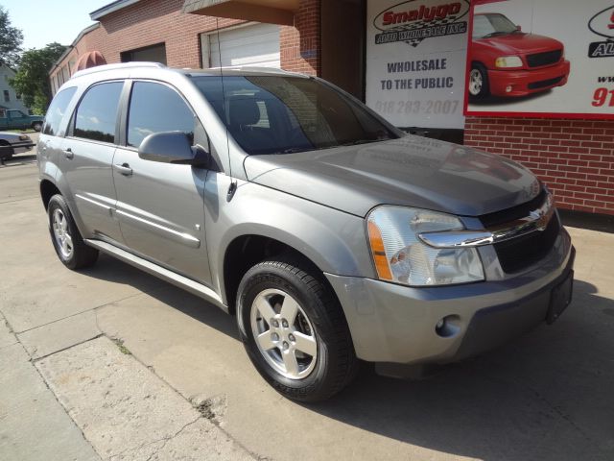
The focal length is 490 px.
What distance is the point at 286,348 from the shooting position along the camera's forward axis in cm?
268

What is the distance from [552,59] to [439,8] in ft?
7.99

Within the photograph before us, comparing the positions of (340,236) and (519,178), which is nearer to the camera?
(340,236)

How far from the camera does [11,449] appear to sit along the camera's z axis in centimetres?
246

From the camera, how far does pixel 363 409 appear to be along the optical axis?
2.63 metres

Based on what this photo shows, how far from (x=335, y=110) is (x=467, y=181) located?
1429 millimetres

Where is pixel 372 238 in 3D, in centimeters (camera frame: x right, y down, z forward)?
(29, 4, 220)

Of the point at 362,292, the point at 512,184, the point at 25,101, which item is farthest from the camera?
the point at 25,101

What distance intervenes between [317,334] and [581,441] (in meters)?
1.34

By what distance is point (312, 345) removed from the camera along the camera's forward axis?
8.22 ft

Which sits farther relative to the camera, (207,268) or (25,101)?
(25,101)

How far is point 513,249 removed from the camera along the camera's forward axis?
2.35m

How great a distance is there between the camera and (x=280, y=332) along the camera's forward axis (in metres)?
2.66

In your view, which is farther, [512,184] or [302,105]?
[302,105]

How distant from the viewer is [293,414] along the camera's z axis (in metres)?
2.62

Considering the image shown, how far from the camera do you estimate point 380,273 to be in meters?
2.17

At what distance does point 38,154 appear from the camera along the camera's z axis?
5.02 m

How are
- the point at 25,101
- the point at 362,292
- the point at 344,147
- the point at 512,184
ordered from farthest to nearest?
the point at 25,101, the point at 344,147, the point at 512,184, the point at 362,292

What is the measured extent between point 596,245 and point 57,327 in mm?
4935

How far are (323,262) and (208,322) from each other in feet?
5.60

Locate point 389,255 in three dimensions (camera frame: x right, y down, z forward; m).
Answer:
(0.36, 0.11, 2.16)

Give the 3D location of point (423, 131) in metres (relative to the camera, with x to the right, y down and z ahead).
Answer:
(1.81, -1.54, 7.67)

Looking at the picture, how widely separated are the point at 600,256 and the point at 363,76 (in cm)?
540
